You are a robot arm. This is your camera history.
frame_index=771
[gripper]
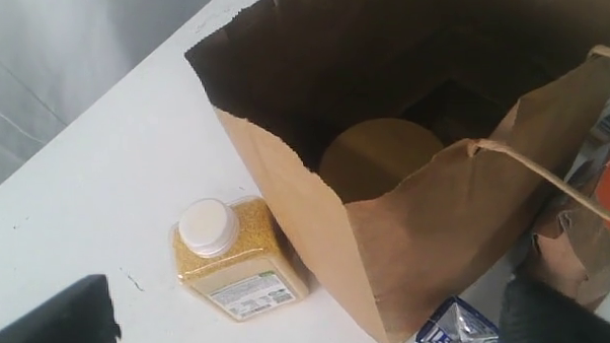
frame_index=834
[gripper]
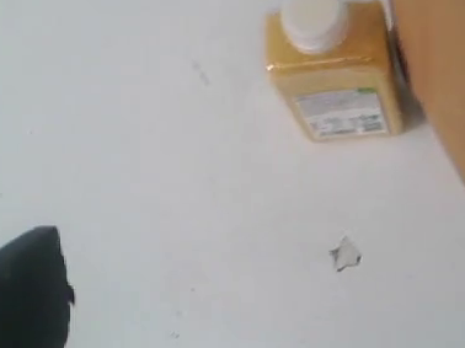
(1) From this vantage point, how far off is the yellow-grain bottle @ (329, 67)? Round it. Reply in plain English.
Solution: Somewhere near 38 cm.
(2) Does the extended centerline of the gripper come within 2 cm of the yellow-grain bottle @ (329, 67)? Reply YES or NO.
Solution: NO
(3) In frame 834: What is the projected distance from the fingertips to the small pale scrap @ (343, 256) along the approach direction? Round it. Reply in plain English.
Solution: The small pale scrap @ (343, 256) is 28 cm ahead.
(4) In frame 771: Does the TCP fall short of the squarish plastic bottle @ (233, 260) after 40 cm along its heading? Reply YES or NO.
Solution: NO
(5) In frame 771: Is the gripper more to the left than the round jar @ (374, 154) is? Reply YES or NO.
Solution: YES
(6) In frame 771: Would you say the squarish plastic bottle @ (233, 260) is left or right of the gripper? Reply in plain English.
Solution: Confirmed: left.
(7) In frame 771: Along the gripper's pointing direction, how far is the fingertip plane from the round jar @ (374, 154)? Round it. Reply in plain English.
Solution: Roughly 24 cm.
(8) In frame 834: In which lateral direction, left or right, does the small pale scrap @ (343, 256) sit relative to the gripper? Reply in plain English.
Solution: I'd say right.
